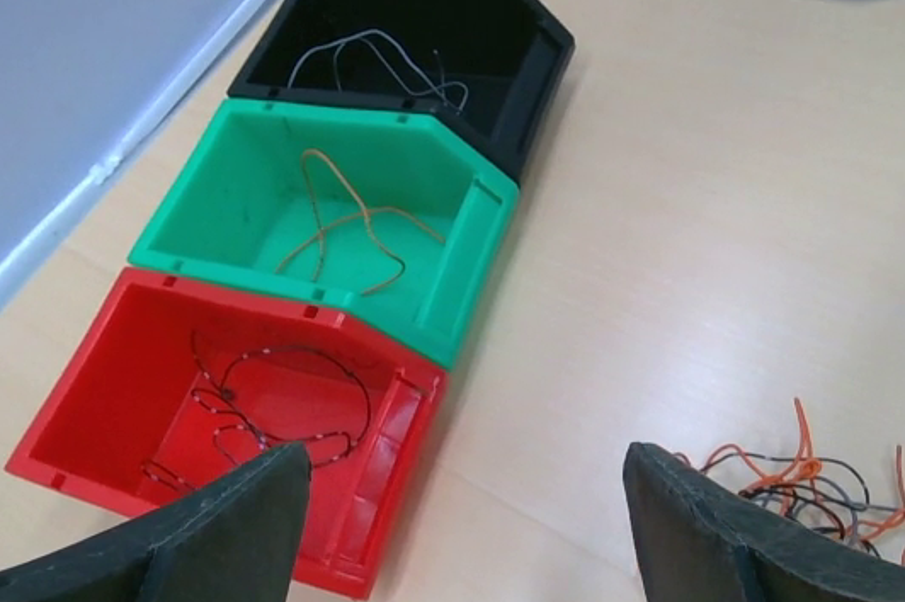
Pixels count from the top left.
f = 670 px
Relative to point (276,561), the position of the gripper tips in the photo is higher.
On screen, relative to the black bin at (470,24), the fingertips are lower.
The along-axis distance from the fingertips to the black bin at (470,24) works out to 37 cm.
